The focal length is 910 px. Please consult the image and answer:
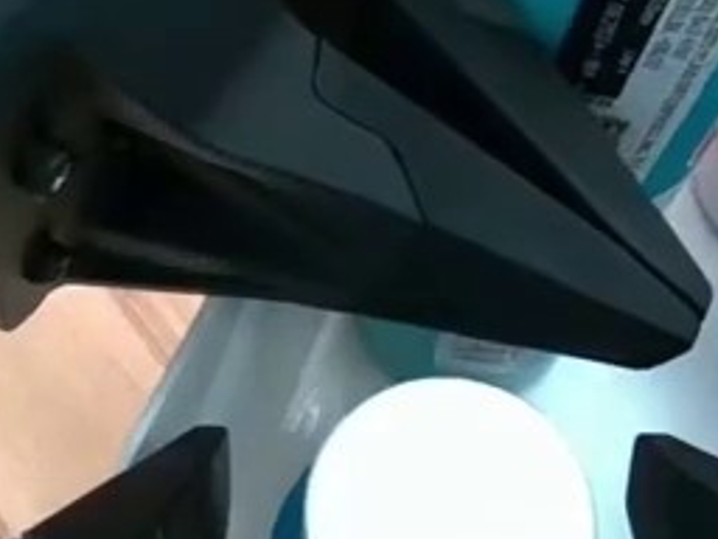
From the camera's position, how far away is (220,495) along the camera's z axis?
0.099 m

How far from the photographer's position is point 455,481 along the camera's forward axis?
0.320 feet

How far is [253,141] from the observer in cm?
8.8

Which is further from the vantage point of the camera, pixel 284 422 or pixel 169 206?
pixel 284 422

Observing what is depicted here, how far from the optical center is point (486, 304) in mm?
105

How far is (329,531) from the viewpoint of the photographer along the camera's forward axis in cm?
9.4

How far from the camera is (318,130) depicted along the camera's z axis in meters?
0.091

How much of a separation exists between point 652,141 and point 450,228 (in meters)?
0.040

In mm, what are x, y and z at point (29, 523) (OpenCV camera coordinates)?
(-65, 50, 176)

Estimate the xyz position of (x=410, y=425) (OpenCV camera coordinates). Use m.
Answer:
(0.006, 0.017, 0.100)

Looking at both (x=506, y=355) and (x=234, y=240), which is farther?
(x=506, y=355)

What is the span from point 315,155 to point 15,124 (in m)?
0.028

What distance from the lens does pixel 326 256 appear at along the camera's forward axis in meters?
0.101

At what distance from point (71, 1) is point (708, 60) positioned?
7.3 cm

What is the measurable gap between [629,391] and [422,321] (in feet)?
0.358

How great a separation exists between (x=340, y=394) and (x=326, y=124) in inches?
4.28

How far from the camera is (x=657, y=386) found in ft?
0.662

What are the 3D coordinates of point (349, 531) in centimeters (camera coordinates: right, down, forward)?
(-0.1, 2.7, 9.4)

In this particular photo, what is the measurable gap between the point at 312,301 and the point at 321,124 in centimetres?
2.5

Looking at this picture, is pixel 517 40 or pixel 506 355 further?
pixel 506 355

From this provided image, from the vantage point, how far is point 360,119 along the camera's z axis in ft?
0.305
